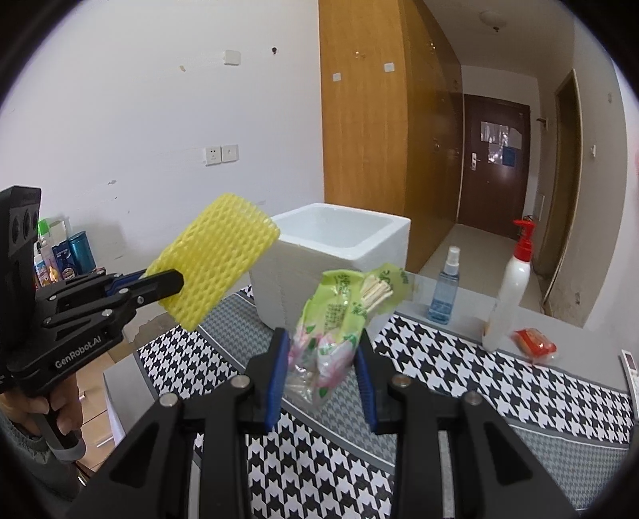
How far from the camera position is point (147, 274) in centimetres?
14.8

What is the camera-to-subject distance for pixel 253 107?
1.008 meters

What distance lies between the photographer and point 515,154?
228.6 centimetres

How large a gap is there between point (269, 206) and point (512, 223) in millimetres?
3414

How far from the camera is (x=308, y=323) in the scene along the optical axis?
0.402 ft

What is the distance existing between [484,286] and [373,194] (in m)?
1.317

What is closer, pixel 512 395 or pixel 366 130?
pixel 512 395

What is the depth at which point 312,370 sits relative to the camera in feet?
0.341

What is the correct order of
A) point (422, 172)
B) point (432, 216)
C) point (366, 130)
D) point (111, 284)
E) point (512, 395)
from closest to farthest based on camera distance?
point (111, 284)
point (512, 395)
point (366, 130)
point (422, 172)
point (432, 216)

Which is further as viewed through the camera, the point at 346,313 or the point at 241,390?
the point at 346,313

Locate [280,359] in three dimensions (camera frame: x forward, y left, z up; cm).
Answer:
(9.5, 1.6, -3.6)

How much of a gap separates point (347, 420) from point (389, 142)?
1372 millimetres

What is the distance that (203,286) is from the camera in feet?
0.548

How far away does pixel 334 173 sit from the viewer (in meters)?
1.537

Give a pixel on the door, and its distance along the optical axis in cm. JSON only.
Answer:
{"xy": [495, 160], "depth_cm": 253.0}

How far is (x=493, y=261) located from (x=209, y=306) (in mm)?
2817

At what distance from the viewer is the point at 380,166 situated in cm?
131.2

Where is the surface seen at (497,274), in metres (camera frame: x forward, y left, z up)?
(1.942, -1.747, -0.026)
